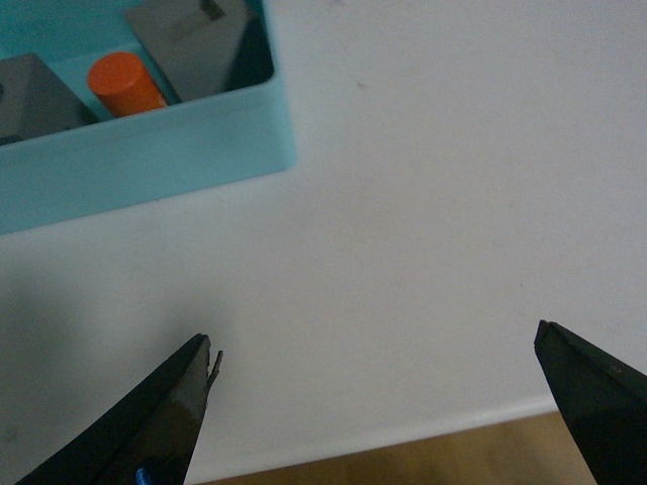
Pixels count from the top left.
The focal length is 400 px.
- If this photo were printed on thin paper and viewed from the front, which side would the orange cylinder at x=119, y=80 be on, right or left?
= left
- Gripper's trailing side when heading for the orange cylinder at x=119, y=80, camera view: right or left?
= right
